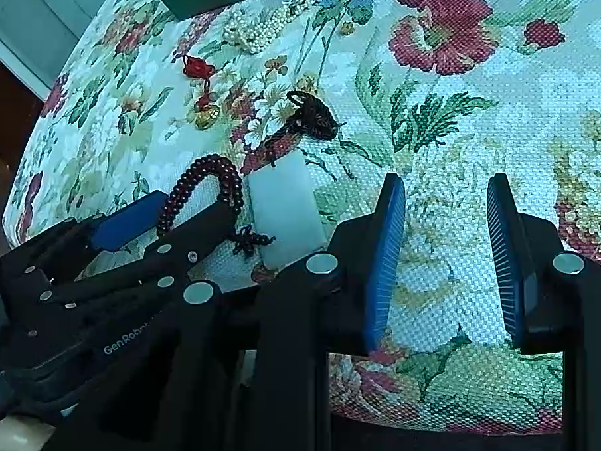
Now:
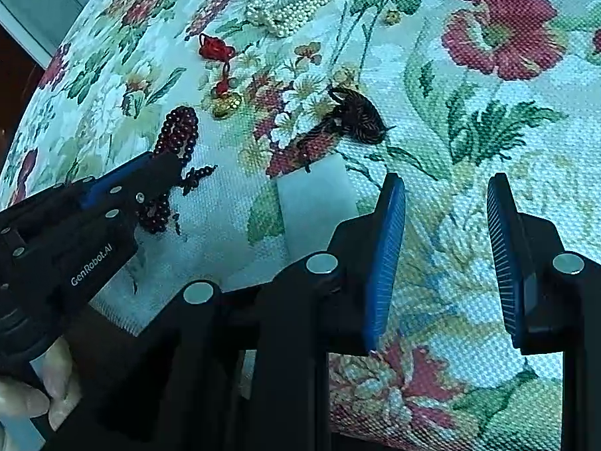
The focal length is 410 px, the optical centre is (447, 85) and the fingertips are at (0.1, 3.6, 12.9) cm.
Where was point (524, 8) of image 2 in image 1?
[462, 9]
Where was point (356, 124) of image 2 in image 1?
[312, 123]
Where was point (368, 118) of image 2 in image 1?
[322, 116]
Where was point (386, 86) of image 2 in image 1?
[340, 89]
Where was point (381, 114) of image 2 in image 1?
[334, 113]
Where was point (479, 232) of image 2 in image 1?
[417, 212]
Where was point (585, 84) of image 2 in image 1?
[515, 73]
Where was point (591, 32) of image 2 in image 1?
[523, 25]
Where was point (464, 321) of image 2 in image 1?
[404, 291]
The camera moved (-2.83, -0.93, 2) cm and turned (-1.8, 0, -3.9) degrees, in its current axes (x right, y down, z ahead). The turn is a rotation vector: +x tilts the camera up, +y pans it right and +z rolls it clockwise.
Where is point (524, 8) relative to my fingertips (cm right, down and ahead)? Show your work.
Match in image 1: (462, 9)
Lens distortion: small
Corrected for the turn = (462, 9) rotated by (1.8, 0, 3.9) degrees = (468, -3)
Shift in x = 468 - 524 = -56 px
Pixels from centre = 468 - 447 = 21 px
Depth = (focal length × move right - pixels from centre × move ahead) / shift = (410 × (-2.83) - 21 × 2) / (-56) = (-1160.3 - 42) / (-56) = -1202.3 / (-56) = 21.5 cm
Right of the camera = (x - centre x) × depth / focal length = (524 - 447) × 21.5 / 410 = 4.0 cm
Down from the camera = (y - centre y) × depth / focal length = (8 - 85) × 21.5 / 410 = -4.0 cm
From the fingertips = (right, down, depth) - fingertips = (4.0, -4.0, 21.5) - (0.1, 3.6, 12.9) = (3.9, -7.6, 8.6) cm
Is that point where the fingertips would close? no
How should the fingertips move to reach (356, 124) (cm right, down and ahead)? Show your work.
Match in image 1: (312, 123)
Lens distortion: too large to triangulate
Depth ≈ 17.8 cm
Right of the camera = (x - centre x) × depth / focal length = (356 - 447) × 17.8 / 410 = -4.0 cm
Down from the camera = (y - centre y) × depth / focal length = (124 - 85) × 17.8 / 410 = 1.7 cm
From the fingertips = (right, down, depth) - fingertips = (-4.0, 1.7, 17.8) - (0.1, 3.6, 12.9) = (-4.1, -1.9, 4.9) cm
Is that point where the fingertips would close? no
